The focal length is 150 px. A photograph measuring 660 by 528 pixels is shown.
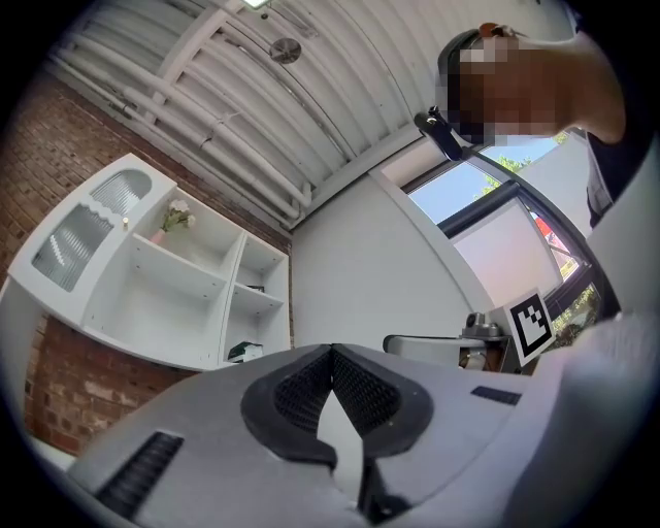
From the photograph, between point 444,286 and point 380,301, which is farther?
point 380,301

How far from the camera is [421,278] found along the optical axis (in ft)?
2.492

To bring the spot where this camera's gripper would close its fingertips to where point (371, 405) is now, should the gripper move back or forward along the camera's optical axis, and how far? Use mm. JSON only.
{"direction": "back", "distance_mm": 49}

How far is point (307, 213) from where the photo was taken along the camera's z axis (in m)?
1.741

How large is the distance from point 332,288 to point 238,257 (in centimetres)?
65.9

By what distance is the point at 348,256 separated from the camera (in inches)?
45.72

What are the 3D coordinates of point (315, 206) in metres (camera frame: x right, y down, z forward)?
(-0.180, -0.641, 1.689)

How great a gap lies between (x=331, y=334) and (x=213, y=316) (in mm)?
674

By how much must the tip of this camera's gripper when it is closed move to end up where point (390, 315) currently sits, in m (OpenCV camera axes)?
(0.308, 0.222, 0.668)

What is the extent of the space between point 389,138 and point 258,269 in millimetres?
1811

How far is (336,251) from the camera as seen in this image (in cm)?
125.9

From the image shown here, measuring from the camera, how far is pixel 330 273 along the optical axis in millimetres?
1185

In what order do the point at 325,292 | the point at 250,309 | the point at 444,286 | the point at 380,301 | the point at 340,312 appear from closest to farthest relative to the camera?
1. the point at 444,286
2. the point at 250,309
3. the point at 380,301
4. the point at 340,312
5. the point at 325,292

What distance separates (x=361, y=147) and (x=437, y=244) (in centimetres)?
141.3

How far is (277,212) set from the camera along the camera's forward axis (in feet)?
4.885

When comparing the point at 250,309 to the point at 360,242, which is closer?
the point at 250,309

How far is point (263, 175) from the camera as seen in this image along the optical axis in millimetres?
1339

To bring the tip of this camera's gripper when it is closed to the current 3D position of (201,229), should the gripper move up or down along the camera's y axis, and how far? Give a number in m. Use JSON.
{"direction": "up", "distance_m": 0.237}

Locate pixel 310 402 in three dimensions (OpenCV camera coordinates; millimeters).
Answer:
(-12, 84, 75)

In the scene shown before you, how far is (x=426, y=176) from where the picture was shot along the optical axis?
4.584 feet

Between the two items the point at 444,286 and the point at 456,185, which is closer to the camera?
the point at 444,286

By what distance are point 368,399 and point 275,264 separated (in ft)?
3.301

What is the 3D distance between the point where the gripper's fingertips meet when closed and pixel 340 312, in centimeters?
90.1

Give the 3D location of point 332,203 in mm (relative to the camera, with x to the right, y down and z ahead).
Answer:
(17, -659, 1645)

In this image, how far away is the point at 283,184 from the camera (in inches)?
48.45

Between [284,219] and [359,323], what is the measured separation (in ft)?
4.055

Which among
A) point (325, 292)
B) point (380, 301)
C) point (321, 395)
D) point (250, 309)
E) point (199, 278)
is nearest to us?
point (321, 395)
